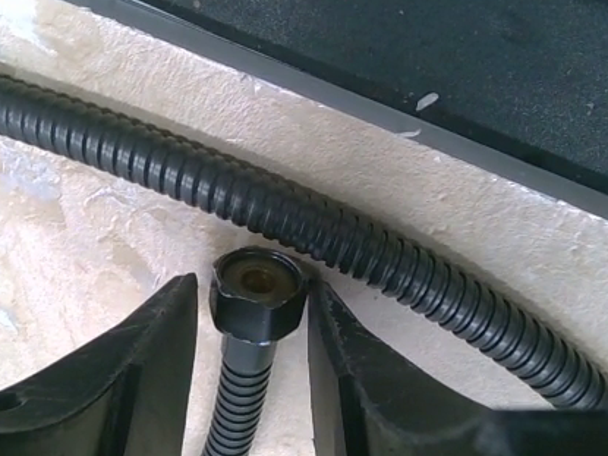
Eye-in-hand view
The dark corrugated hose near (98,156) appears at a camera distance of 0.133 m.
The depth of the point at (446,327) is 0.138 m.
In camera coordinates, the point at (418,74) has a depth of 0.121 m.
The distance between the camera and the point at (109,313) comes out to 0.173 m.
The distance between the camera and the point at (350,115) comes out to 0.128 m.
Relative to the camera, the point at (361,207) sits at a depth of 0.138 m.
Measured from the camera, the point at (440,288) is 0.133 m away.
